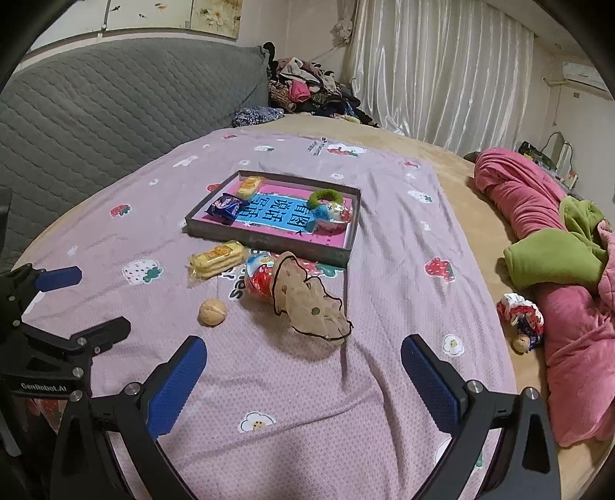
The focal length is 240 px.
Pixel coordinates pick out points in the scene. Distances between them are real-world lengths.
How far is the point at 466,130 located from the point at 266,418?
3.038 meters

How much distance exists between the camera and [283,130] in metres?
1.038

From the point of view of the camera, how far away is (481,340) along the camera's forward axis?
0.864ft

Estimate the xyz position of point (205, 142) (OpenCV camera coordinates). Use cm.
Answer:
(-39.2, -49.5, 76.9)

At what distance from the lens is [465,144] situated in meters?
1.976

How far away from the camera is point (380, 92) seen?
1.824 m

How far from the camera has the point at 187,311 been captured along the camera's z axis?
0.276m

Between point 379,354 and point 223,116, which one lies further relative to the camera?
point 223,116

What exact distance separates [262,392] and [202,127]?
3.937 feet

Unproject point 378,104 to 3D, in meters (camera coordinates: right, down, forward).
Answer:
(0.749, -1.694, 1.916)

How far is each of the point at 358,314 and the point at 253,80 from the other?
1679mm

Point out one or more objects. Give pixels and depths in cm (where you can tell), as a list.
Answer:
- shallow grey tray (268, 244): 37.8 cm
- grey quilted headboard (95, 112)
- yellow snack pack (216, 257): 32.4 cm
- walnut (211, 307): 25.7 cm
- brown spotted cloth (308, 300): 22.9 cm

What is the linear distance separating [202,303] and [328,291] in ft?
0.547

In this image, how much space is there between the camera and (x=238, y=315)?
279 mm

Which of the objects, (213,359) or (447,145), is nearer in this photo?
(213,359)

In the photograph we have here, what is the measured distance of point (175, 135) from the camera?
80.1 centimetres

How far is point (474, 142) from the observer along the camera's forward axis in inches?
75.69

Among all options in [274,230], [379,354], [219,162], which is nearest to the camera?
[379,354]
